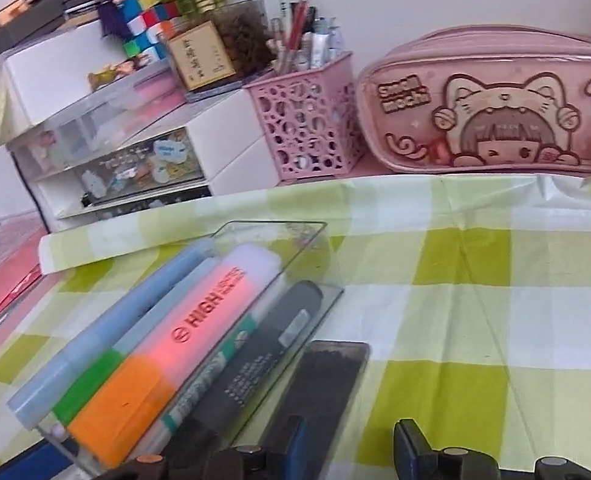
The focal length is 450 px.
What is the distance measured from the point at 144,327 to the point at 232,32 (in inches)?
11.36

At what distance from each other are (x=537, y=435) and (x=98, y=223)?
0.359 meters

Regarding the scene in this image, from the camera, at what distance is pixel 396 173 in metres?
0.368

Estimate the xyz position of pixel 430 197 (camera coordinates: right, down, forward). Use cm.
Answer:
(8.8, -3.0, 29.0)

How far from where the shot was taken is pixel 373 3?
0.367 metres

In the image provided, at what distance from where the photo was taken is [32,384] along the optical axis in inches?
6.47

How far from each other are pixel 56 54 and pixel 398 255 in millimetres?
347

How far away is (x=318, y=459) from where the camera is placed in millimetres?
162

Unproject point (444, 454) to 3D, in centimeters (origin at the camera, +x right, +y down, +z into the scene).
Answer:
(3.3, 4.8, 9.0)

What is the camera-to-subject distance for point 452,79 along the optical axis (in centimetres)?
29.1

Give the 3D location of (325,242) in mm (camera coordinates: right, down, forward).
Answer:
(16, 1, 239)

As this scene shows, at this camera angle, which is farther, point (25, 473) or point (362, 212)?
point (362, 212)

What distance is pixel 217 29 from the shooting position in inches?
14.14

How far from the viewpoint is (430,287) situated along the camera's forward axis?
0.233 meters

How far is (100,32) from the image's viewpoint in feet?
1.287

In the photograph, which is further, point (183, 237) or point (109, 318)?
point (183, 237)

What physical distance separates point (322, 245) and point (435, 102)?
0.151 meters

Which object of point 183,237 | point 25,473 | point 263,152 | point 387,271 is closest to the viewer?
point 25,473

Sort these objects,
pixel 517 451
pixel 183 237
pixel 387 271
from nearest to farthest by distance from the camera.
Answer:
pixel 517 451 < pixel 387 271 < pixel 183 237

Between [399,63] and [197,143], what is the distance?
0.157m

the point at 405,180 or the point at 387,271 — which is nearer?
the point at 387,271

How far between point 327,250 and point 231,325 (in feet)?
0.261

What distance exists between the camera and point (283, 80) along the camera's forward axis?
14.59 inches
